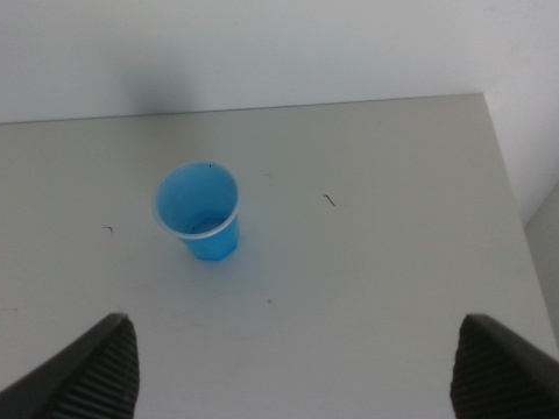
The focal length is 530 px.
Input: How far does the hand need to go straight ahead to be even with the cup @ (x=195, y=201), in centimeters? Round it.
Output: Approximately 34 cm
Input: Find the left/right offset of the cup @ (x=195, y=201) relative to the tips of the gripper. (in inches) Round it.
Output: 3 in to the left
